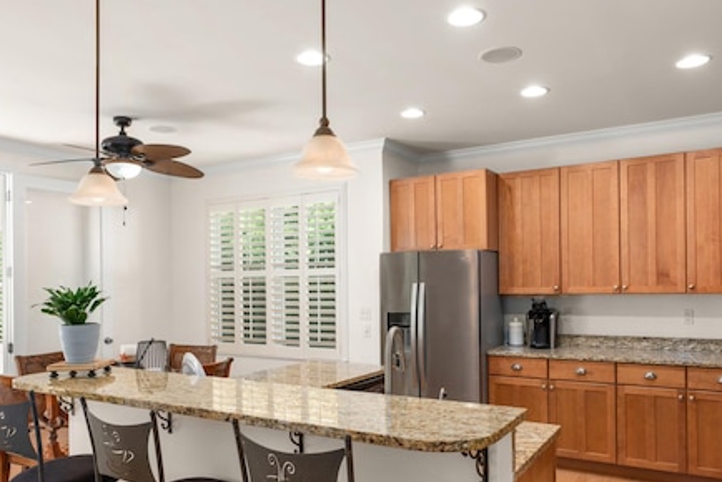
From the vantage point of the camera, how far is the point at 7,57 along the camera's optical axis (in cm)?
320

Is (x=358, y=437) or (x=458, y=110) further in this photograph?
(x=458, y=110)

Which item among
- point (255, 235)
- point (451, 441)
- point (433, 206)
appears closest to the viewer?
point (451, 441)

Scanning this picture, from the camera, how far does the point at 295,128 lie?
460 centimetres

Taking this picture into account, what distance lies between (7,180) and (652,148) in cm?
545

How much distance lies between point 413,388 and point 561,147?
237cm

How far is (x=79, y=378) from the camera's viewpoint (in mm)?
2389

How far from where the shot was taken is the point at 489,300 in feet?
14.8

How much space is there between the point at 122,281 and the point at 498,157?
12.8 feet

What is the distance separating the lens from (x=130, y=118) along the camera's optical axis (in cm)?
426

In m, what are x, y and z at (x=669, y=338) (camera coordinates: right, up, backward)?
(2.41, -0.76, -4.32)

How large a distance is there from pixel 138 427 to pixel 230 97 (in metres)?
2.61

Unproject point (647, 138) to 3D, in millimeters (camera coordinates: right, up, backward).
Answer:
(2245, 794, -4438)

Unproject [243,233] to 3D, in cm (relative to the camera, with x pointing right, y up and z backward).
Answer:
(-119, 7, -584)

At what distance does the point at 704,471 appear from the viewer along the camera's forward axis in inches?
143

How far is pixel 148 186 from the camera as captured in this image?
616 centimetres

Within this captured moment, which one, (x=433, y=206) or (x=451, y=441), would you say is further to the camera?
(x=433, y=206)

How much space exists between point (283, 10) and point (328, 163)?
967mm

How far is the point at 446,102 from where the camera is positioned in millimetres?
3911

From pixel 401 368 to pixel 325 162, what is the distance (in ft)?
8.55

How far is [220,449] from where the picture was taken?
81.8 inches

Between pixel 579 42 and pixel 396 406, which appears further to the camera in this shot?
pixel 579 42

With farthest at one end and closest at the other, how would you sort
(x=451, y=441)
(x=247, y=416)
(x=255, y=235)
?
(x=255, y=235)
(x=247, y=416)
(x=451, y=441)
